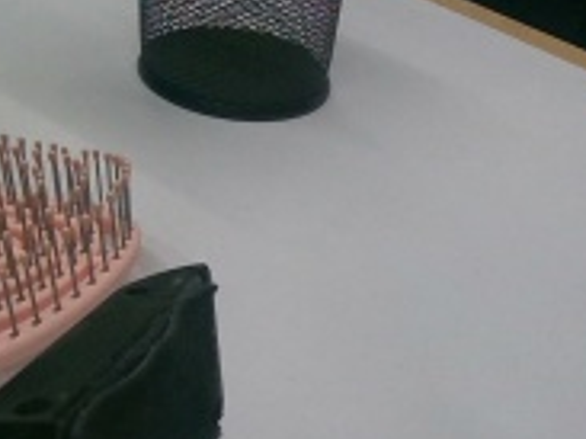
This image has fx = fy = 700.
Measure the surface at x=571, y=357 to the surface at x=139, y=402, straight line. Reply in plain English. Taking depth into account, the surface at x=571, y=357 and the surface at x=139, y=402 are 167 millimeters apart.
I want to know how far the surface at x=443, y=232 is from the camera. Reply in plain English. The distance from the camera to the surface at x=443, y=232 is 251 millimeters.
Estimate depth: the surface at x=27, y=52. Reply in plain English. In this image, the depth of the surface at x=27, y=52 is roughly 323 millimeters.
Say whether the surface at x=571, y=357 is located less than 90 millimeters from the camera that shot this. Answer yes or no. No
